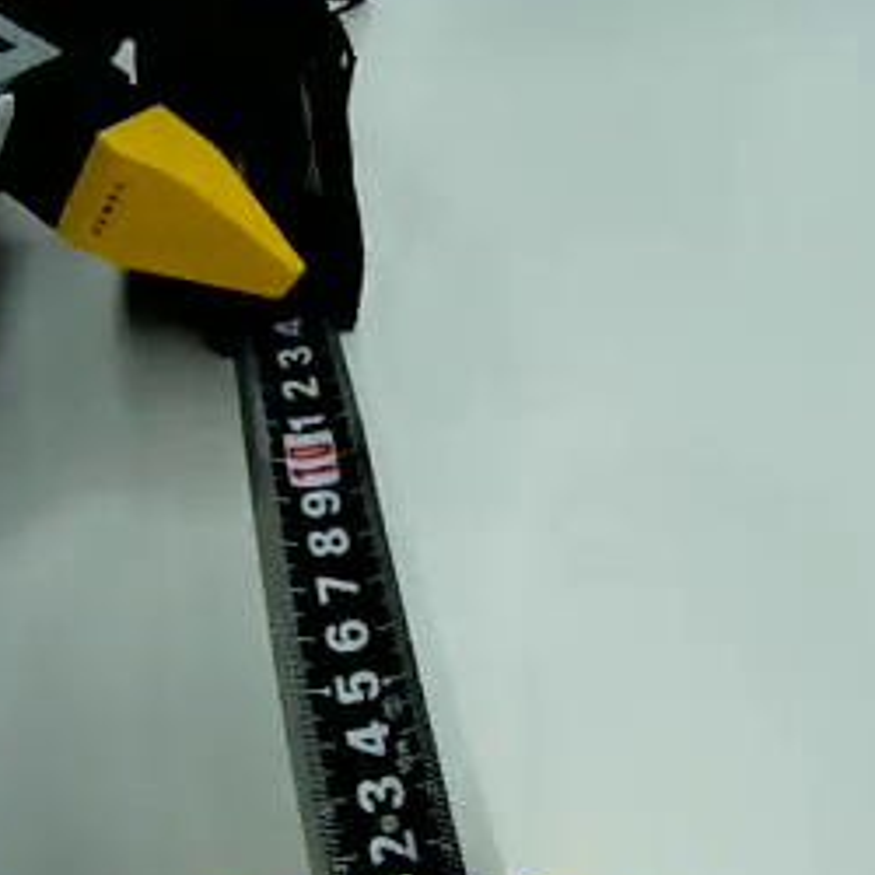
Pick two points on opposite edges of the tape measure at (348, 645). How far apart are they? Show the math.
Actual size: about 2.3 cm
Endpoints: (280, 662), (406, 632)
Size in pixels = sqrt((406 - 280)^2 + (662 - 632)^2) = 130 px
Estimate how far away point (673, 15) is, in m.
0.245
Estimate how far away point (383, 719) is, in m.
0.118
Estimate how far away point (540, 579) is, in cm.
14.9
